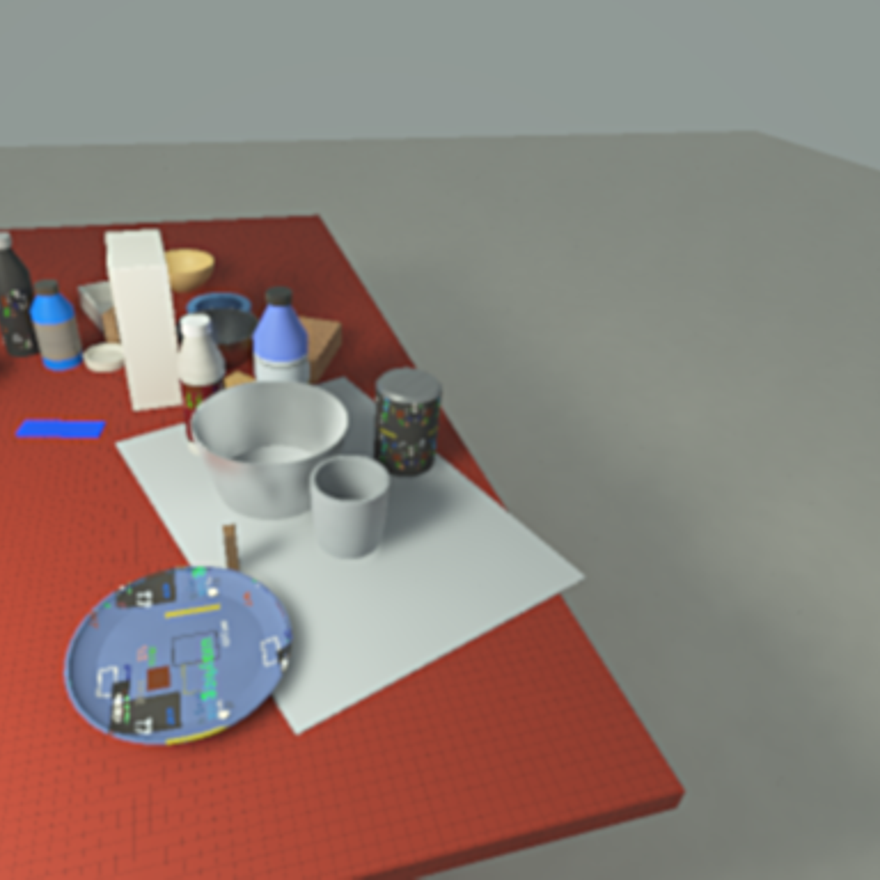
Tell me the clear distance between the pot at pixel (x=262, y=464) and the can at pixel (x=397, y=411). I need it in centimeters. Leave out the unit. 4
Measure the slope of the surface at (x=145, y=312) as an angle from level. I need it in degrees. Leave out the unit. 90
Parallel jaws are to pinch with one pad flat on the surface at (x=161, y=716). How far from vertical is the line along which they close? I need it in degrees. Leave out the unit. 3
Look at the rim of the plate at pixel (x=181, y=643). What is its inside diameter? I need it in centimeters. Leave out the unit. 18
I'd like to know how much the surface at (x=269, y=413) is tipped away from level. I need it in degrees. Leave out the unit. 76
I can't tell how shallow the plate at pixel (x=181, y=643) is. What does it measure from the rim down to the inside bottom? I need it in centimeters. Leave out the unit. 1
